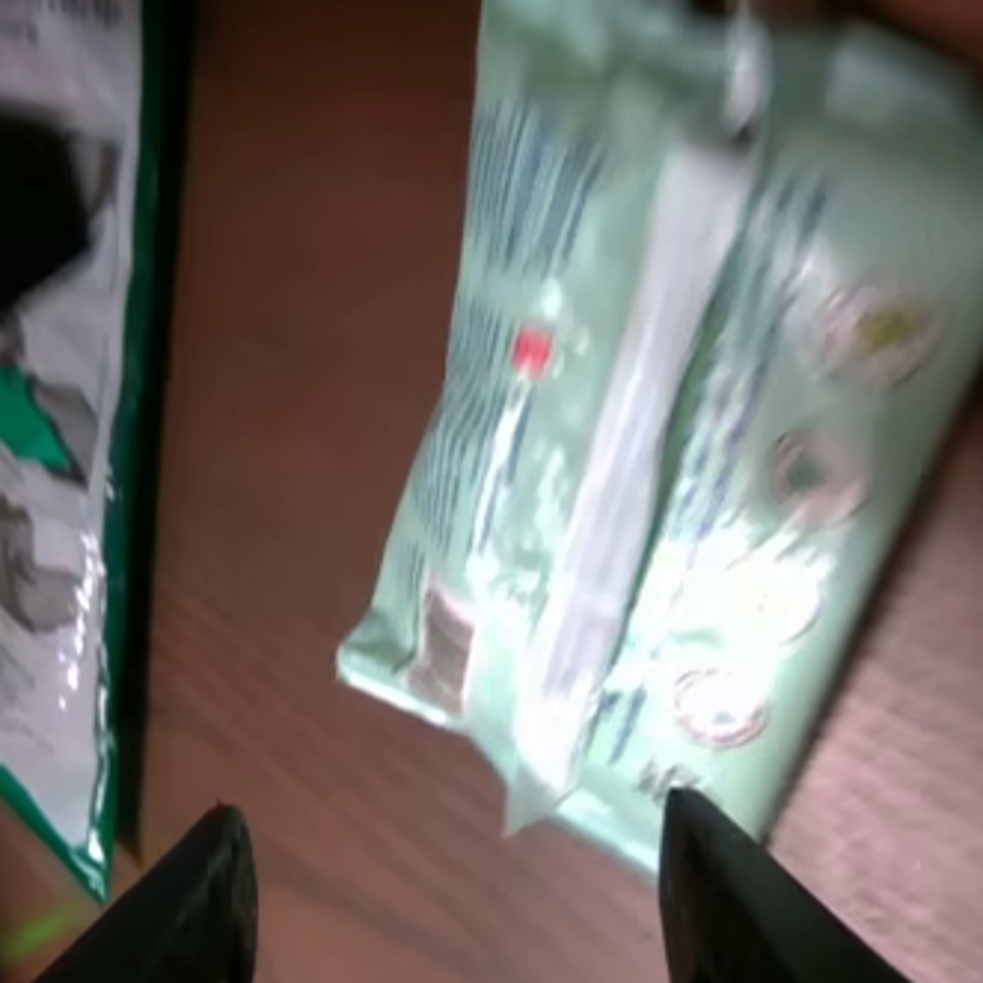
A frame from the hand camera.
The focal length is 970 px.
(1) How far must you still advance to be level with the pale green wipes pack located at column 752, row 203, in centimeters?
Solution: about 5.1 cm
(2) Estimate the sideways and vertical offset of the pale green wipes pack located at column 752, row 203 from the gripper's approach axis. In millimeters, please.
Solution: right: 38 mm, then up: 59 mm
